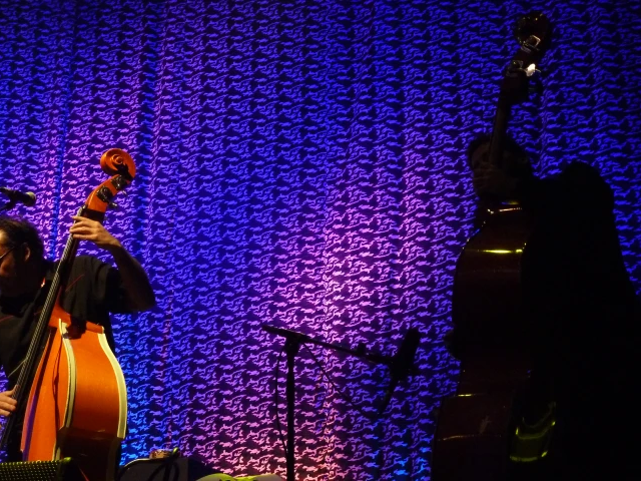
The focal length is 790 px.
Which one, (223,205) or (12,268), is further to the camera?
(223,205)

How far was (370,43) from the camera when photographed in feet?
13.3

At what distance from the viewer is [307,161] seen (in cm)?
405

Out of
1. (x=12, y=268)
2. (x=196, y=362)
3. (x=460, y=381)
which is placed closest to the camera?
(x=460, y=381)

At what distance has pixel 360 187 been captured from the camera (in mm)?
3915

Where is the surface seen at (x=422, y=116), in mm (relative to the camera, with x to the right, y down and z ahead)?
(499, -607, 3884)

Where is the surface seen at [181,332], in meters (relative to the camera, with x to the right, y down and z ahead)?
(-0.71, 0.47, 4.02)

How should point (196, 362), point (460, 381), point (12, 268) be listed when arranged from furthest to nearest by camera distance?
point (196, 362) > point (12, 268) > point (460, 381)

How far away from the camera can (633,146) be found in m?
3.45

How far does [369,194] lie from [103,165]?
4.51 ft

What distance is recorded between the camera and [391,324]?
12.2 feet

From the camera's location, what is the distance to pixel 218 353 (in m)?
3.95

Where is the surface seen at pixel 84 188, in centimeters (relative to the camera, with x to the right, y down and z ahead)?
(-130, -28, 432)

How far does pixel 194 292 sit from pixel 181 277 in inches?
4.4

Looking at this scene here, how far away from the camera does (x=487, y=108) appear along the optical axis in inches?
149

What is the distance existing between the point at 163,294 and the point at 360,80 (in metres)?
1.49

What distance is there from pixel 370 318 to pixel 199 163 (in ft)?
4.13

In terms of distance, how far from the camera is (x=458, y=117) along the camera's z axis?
3.83 m

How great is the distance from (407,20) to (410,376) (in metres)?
1.79

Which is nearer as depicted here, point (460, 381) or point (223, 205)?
point (460, 381)

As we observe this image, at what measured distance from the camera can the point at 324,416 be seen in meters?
3.75

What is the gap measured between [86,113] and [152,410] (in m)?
1.71
